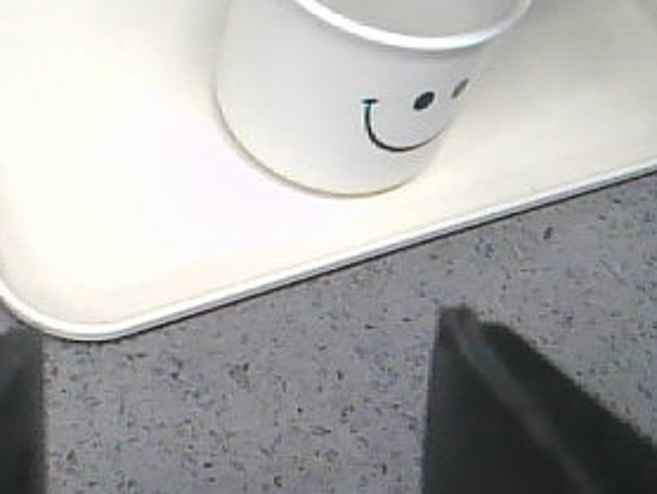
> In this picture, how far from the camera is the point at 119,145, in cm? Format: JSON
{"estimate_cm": 39.9}
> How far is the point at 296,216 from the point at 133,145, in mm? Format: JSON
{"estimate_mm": 62}
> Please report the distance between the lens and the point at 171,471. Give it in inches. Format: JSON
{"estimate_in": 13.5}
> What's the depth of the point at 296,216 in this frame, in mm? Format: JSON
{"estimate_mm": 399}
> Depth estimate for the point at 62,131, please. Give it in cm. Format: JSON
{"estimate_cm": 39.7}
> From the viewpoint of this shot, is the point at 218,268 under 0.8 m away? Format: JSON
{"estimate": true}
